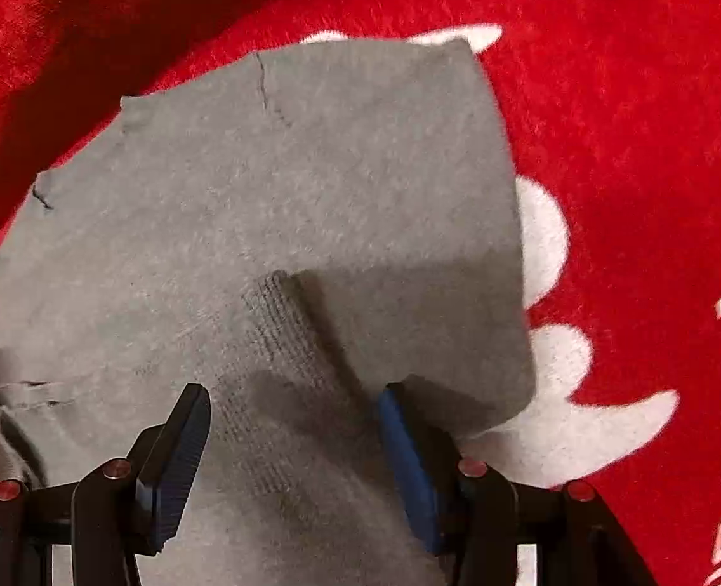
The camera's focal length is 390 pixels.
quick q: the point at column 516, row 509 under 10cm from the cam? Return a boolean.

true

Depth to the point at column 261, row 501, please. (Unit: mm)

Roughly 135mm from the viewpoint.

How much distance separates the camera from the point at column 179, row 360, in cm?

It's roughly 15cm from the lens.

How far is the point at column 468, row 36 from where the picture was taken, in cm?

About 16cm.

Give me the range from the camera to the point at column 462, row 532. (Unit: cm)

About 7cm from the camera.

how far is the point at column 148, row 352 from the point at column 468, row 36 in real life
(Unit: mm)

221mm or so.

